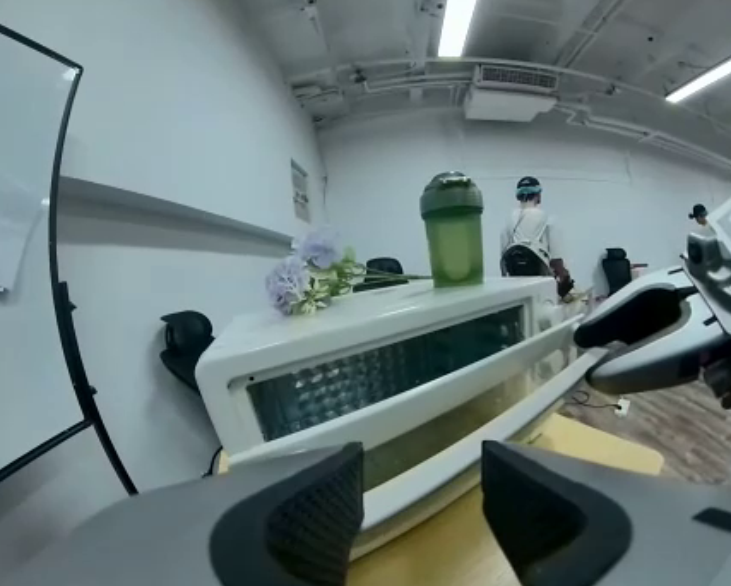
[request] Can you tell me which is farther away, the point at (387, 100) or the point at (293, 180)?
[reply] the point at (387, 100)
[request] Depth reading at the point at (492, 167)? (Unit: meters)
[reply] approximately 2.83 metres
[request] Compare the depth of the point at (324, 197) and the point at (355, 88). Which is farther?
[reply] the point at (324, 197)
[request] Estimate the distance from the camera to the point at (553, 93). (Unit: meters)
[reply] approximately 2.02 metres
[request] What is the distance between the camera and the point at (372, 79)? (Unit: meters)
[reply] approximately 2.37 metres
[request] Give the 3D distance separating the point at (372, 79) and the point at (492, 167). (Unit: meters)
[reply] approximately 1.72 metres
